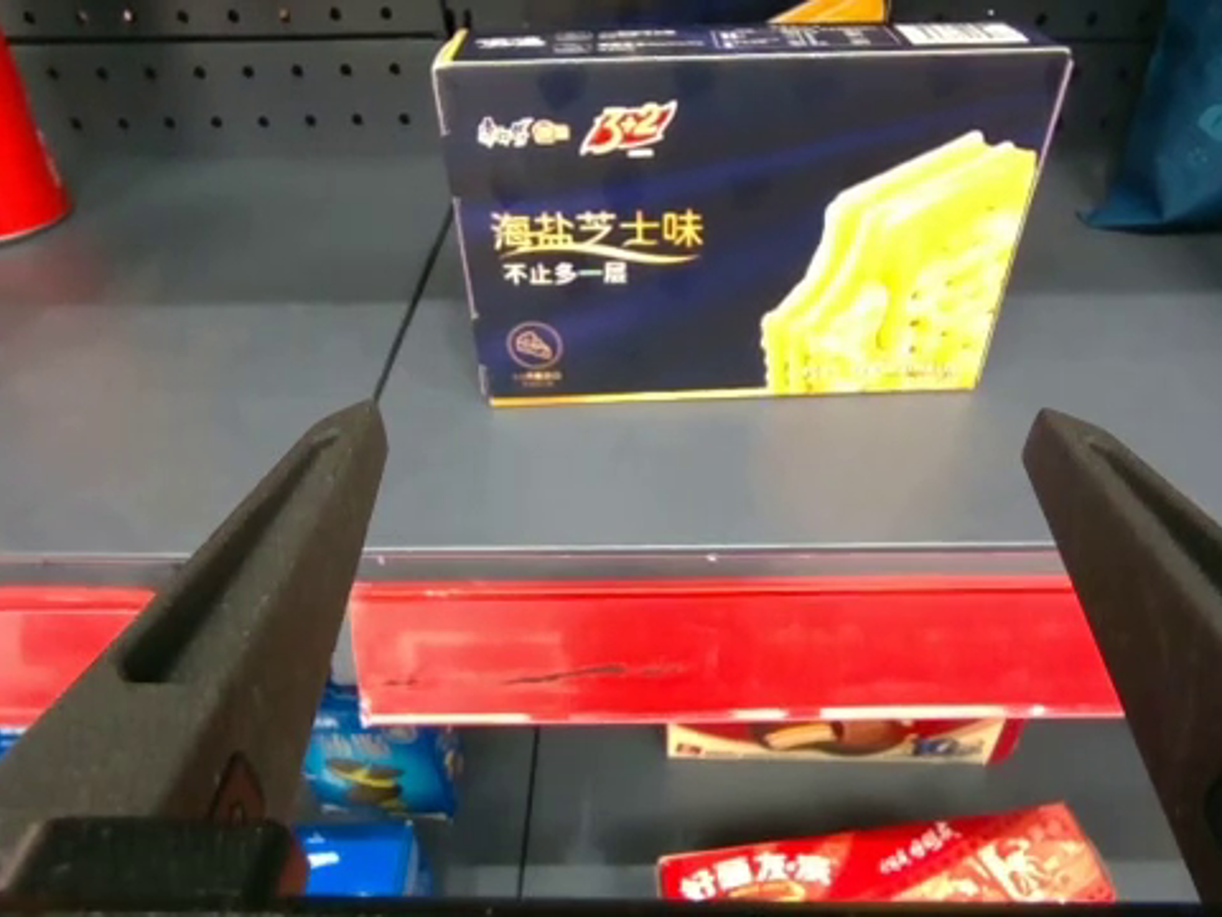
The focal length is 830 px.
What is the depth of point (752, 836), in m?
0.584
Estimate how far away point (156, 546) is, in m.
0.230
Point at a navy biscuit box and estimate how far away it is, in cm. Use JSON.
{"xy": [744, 189], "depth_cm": 23.9}
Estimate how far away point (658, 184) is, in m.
0.238
